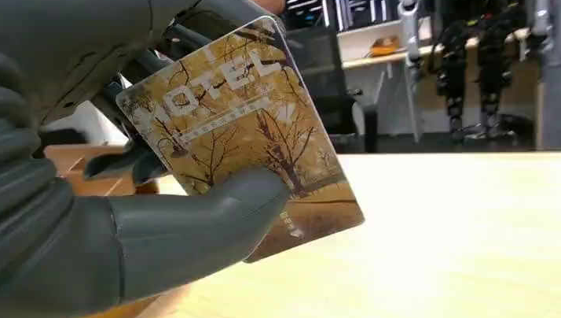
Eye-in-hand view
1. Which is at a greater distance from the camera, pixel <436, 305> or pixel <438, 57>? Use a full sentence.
Between pixel <436, 305> and pixel <438, 57>, the more distant from the lens is pixel <438, 57>.
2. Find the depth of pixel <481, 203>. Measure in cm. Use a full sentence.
As far as I can tell, pixel <481, 203> is 35.1 centimetres from the camera.
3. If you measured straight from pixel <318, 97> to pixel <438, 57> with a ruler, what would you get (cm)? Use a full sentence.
Measured point to point, pixel <318, 97> and pixel <438, 57> are 84.6 centimetres apart.
